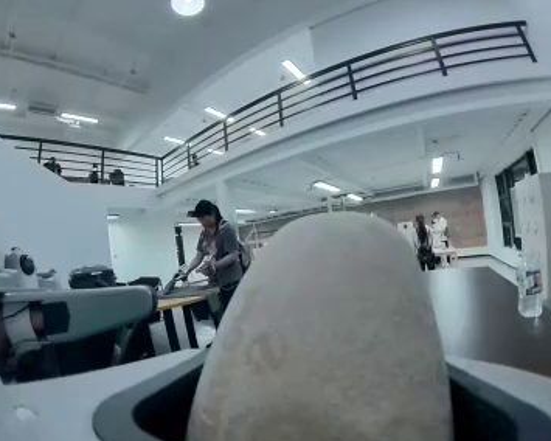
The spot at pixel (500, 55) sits 1.9 meters from the camera.
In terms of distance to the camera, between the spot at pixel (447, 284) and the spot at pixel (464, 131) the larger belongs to the spot at pixel (464, 131).
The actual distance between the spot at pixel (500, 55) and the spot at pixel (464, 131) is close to 1.5 meters.
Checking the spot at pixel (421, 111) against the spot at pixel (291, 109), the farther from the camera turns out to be the spot at pixel (291, 109).
